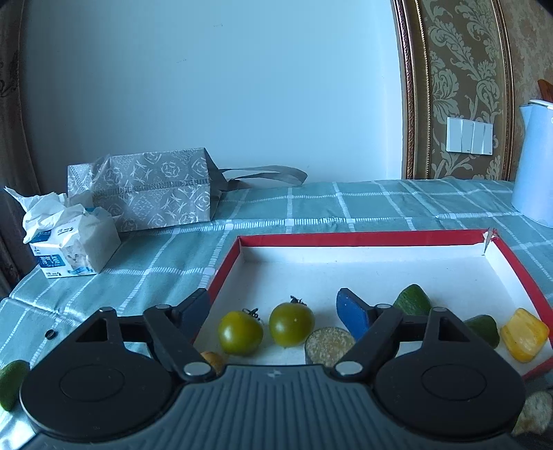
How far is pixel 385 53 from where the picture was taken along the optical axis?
482 mm

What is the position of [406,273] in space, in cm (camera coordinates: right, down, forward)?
(13.9, 4.4, 24.6)

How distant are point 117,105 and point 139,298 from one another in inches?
24.86

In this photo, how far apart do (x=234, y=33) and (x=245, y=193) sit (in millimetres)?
420

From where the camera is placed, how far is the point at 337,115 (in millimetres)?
589

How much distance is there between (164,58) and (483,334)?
2.631 ft

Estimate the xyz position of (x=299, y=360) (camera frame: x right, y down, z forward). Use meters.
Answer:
(0.019, 0.097, 0.178)

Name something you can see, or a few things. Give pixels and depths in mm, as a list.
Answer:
- patterned grey fabric bag (149, 190): 387 mm
- crumpled tissue pack (69, 242): 268 mm

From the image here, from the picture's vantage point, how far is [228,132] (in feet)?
2.052

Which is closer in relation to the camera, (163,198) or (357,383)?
(357,383)

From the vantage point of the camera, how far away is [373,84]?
1.771 feet

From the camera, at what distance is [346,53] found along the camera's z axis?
1.668 ft

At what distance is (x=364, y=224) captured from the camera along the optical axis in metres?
0.352

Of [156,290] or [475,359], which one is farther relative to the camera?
[156,290]

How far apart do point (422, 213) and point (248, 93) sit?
0.482 meters

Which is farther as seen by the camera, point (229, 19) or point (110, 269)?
point (229, 19)

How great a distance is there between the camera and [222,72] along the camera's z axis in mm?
553

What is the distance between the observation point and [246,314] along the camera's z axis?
188 millimetres
